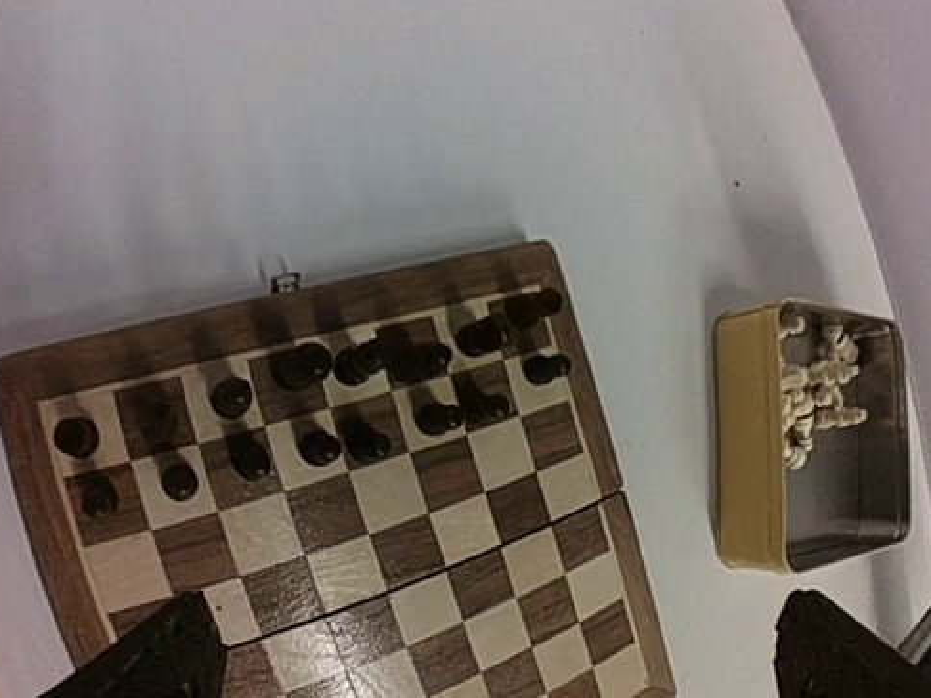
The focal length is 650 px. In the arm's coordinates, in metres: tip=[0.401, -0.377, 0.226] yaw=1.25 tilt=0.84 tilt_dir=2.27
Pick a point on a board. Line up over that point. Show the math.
Board: pixel (289, 549)
Where the gripper would land: (273, 524)
Error right in the image ≈ 0.007 m
Error up in the image ≈ -0.010 m
Image right, in the arm's axes = (cos(yaw), sin(yaw)) = (cos(1.25), sin(1.25)) = (0.315, 0.949)
Image up, in the arm's axes = (-sin(yaw), cos(yaw)) = (-0.949, 0.315)
Move = error right * image right + error up * image up = 0.007 * (0.315, 0.949) + (-0.010) * (-0.949, 0.315) = (0.012, 0.003) m
Goal = tip + move = (0.401, -0.377) + (0.012, 0.003) = (0.413, -0.374) m
Distance to move = sqrt(0.012^2 + 0.003^2) = 0.012 m
Lined up before moving (within 0.02 m)? 0.012 < 0.02, so yes
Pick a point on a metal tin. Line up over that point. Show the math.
Metal tin: pixel (779, 524)
Where the gripper would land: (273, 524)
Error right in the image ≈ 0.286 m
Error up in the image ≈ -0.014 m
Image right, in the arm's axes = (cos(yaw), sin(yaw)) = (cos(1.25), sin(1.25)) = (0.315, 0.949)
Image up, in the arm's axes = (-sin(yaw), cos(yaw)) = (-0.949, 0.315)
Move = error right * image right + error up * image up = 0.286 * (0.315, 0.949) + (-0.014) * (-0.949, 0.315) = (0.103, 0.267) m
Goal = tip + move = (0.401, -0.377) + (0.103, 0.267) = (0.504, -0.110) m
Distance to move = sqrt(0.103^2 + 0.267^2) = 0.286 m
Lined up before moving (within 0.02 m)? 0.286 >= 0.02, so no
